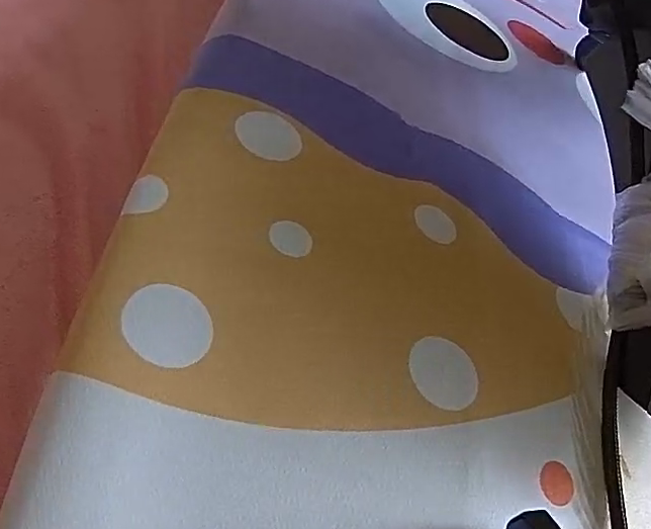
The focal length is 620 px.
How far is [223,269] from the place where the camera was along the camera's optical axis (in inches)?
5.30

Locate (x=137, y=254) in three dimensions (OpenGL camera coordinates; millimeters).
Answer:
(-40, 3, -130)

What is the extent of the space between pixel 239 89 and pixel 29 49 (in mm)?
272

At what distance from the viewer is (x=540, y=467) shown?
134mm

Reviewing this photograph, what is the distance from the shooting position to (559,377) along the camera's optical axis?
0.503 feet

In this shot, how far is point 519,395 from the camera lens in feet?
0.47

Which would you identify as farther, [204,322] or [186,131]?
[186,131]

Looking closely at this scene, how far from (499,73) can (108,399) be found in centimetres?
20.3

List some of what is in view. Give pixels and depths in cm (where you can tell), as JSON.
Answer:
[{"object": "black cable", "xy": [611, 426]}, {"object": "cartoon-print cloth", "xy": [313, 465], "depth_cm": 11.4}]

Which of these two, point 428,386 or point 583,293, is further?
point 583,293

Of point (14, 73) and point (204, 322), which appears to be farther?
point (14, 73)

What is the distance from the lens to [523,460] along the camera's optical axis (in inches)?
5.27

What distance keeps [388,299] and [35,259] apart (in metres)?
0.21

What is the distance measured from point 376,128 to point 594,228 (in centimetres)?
8.2

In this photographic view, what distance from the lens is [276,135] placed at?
0.554 ft

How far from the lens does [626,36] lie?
0.17 m

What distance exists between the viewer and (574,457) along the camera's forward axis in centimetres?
14.0

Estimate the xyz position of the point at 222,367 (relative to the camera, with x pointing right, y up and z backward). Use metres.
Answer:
(-0.020, -0.020, -0.120)
